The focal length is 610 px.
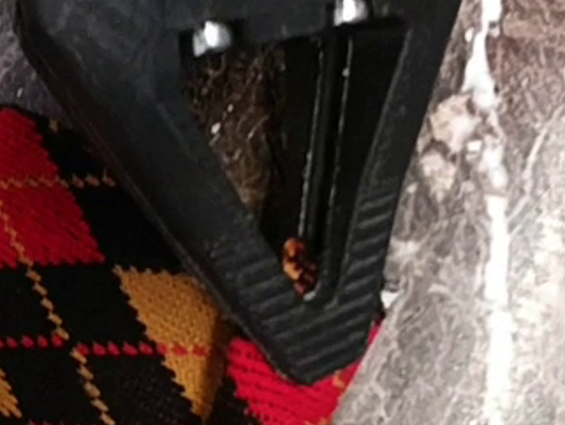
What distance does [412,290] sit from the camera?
0.428 feet

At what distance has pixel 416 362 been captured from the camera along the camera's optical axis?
0.415 ft

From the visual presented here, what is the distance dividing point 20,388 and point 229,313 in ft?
0.171

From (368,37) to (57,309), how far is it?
0.081 meters

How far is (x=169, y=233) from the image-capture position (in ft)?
0.292

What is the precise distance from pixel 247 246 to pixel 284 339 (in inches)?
0.75

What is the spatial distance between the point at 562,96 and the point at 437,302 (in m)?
0.064

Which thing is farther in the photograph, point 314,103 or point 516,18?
point 516,18

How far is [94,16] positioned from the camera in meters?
0.064

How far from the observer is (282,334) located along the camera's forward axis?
0.322 feet

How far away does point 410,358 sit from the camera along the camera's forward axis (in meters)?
0.127

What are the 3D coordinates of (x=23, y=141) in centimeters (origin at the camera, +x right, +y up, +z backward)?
(-5.7, 1.5, -12.6)

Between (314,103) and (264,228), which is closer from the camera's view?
(314,103)

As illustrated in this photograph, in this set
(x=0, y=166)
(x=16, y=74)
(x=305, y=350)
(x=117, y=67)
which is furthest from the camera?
(x=16, y=74)

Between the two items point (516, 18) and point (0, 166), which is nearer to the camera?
point (0, 166)

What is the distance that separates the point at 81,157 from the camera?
126 millimetres

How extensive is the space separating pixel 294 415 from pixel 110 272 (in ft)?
0.156

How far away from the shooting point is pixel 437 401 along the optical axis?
4.89 inches

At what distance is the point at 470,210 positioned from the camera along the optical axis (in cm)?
13.5

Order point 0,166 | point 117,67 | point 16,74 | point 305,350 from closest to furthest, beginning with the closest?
point 117,67
point 305,350
point 0,166
point 16,74

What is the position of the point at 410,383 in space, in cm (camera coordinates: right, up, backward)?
(2.8, -3.7, -12.5)

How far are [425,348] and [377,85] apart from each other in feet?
0.205

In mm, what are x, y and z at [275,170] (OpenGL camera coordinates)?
(-2, 10, -138)
